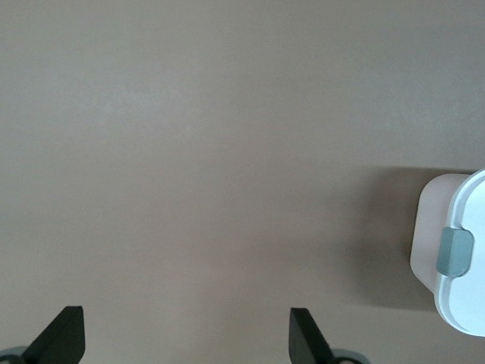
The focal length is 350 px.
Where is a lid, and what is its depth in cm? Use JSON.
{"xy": [464, 283], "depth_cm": 46.5}
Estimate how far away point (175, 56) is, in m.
0.599
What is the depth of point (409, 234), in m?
0.616
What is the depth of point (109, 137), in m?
0.629
